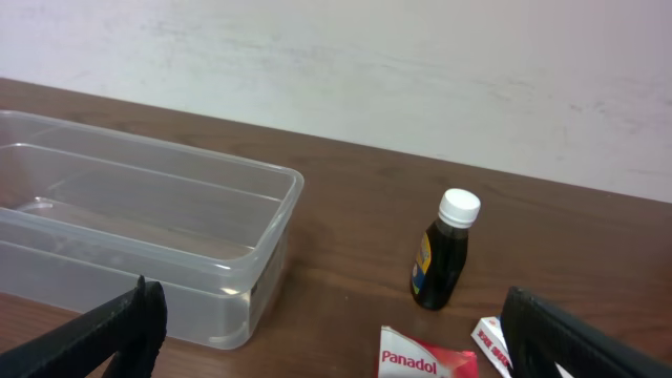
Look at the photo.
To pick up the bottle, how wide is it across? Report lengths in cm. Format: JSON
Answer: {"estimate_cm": 3.7}
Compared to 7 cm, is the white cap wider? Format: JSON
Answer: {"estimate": false}
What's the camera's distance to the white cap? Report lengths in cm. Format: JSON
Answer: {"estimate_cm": 27.0}
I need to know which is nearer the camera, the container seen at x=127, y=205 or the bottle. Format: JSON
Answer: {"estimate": "bottle"}
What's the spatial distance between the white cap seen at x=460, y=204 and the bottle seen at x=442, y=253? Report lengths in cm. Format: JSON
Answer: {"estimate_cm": 4.7}
